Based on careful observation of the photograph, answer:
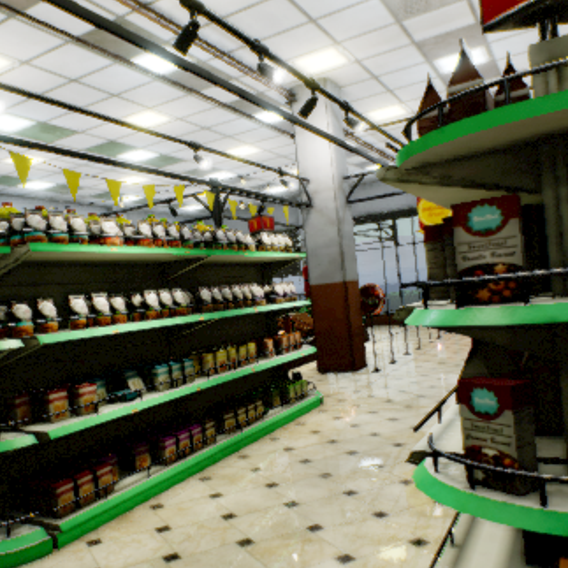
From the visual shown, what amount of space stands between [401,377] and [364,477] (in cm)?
464

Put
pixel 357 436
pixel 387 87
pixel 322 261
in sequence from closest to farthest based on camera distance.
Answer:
1. pixel 357 436
2. pixel 322 261
3. pixel 387 87

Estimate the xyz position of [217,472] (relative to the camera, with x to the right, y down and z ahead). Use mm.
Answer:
(-585, 1611, 4687)

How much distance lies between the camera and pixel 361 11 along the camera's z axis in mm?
7628

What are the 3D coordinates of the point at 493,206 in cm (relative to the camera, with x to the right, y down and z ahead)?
(67, -25, 193)

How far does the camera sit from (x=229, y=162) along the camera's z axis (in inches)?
581

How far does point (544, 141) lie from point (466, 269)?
1.61 ft

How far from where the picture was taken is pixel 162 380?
4.57 metres

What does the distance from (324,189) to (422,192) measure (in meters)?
6.96

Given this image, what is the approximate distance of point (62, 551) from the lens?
331 cm

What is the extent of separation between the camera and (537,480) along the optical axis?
186 cm

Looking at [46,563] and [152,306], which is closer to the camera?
[46,563]

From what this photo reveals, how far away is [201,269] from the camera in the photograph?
6101mm

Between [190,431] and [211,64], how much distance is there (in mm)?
5932

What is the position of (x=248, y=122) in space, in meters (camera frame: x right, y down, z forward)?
(-0.77, -3.26, 11.60)

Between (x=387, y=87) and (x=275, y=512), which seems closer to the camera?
(x=275, y=512)

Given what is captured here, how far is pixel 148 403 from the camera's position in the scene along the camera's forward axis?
13.8 feet

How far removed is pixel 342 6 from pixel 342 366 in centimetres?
545

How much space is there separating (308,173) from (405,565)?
7.75 meters

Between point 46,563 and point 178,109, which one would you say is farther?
point 178,109

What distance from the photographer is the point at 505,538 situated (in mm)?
2804

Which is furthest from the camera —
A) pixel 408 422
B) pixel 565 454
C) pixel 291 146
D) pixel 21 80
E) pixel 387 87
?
pixel 291 146

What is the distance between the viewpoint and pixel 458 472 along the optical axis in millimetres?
2080
